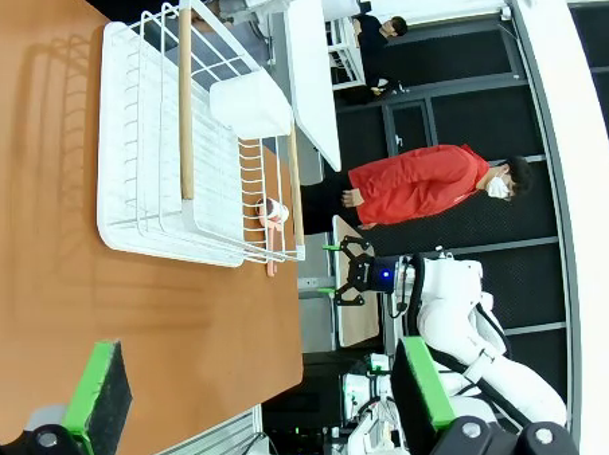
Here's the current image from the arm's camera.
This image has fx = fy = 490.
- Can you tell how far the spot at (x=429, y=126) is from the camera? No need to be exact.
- 3.4 m
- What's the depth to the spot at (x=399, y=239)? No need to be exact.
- 3.3 m
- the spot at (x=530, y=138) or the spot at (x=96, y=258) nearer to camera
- The spot at (x=96, y=258)
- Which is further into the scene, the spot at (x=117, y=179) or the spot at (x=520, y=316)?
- The spot at (x=520, y=316)
